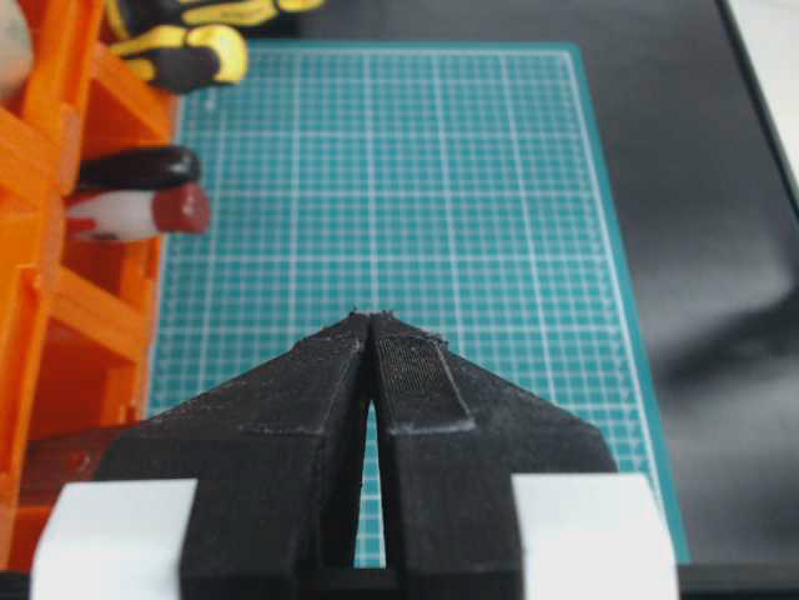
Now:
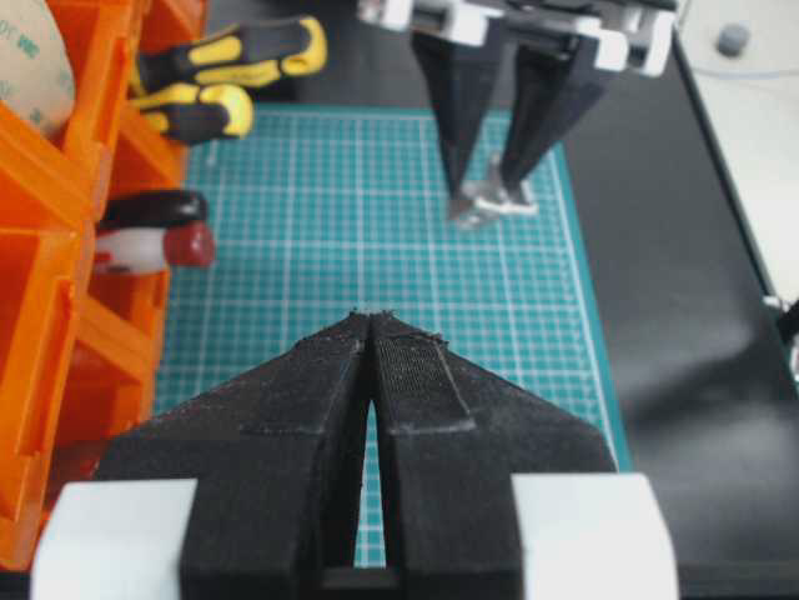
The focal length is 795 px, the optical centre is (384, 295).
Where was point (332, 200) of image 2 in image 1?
[340, 145]
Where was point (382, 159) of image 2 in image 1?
[393, 98]
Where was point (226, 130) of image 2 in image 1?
[218, 77]
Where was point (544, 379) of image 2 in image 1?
[570, 335]
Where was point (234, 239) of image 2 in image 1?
[236, 189]
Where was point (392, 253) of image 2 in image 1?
[406, 201]
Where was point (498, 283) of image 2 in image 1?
[520, 231]
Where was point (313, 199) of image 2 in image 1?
[320, 144]
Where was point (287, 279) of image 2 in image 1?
[294, 232]
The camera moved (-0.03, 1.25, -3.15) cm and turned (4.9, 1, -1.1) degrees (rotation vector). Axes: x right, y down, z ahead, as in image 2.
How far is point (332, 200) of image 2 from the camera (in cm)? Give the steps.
Match in image 1: (340, 145)
Lens distortion: small
With the camera's turn undone = (340, 145) rotated by (-4.9, -1, 1.1) degrees = (329, 213)
Disparity in y = 213 - 200 = 13 px
Pixels from centre = 213 - 295 = -82 px
Depth = (focal length * move down - pixels from centre * move ahead) / disparity = (795 * 1.25 - (-82) * (-3.15)) / 13 = (993.75 - 258.3) / 13 = 735.45 / 13 = 56.6 cm
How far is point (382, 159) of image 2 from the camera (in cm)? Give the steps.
Match in image 1: (393, 98)
Lens distortion: small
With the camera's turn undone = (393, 98) rotated by (-4.9, -1, 1.1) degrees = (382, 169)
Disparity in y = 169 - 159 = 10 px
Pixels from centre = 169 - 295 = -126 px
Depth = (focal length * move down - pixels from centre * move ahead) / disparity = (795 * 1.25 - (-126) * (-3.15)) / 10 = (993.75 - 396.9) / 10 = 596.85 / 10 = 59.7 cm
